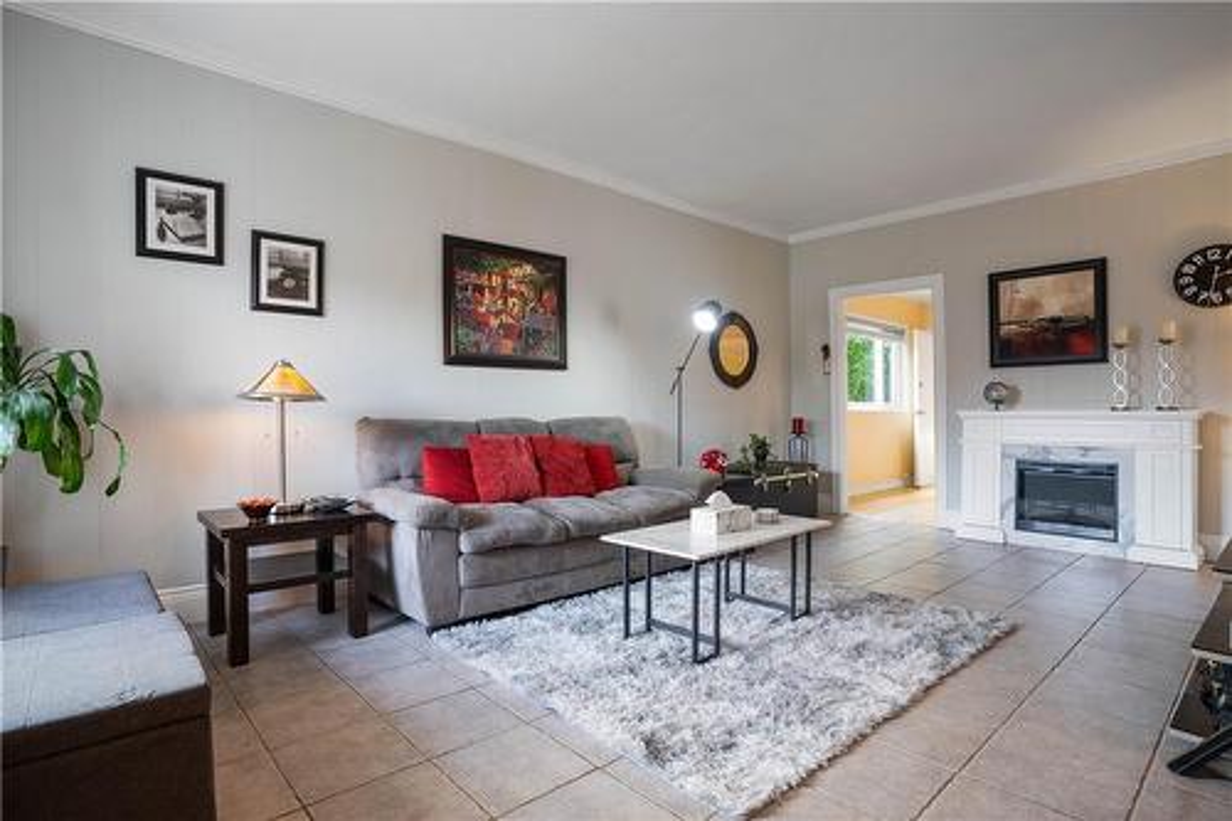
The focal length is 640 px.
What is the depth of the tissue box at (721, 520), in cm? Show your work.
Opposite edges: (689, 521), (753, 519)
Physical size ≈ 28.0 cm
Size in the image = √((753 - 689)² + (521 - 519)²) = 64 px
Depth = focal length × physical size / size in the image = 640 × 28.0 / 64 = 280.0 cm
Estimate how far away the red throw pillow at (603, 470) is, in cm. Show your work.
Opposite edges: (597, 443), (609, 490)
Physical size ≈ 30.9 cm
Size in the image = √((609 - 597)² + (490 - 443)²) = 49 px
Depth = focal length × physical size / size in the image = 640 × 30.9 / 49 = 403.6 cm
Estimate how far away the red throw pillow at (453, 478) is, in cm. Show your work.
Opposite edges: (420, 476), (473, 476)
Physical size ≈ 27.7 cm
Size in the image = 473 - 420 = 53 px
Depth = focal length × physical size / size in the image = 640 × 27.7 / 53 = 334.5 cm
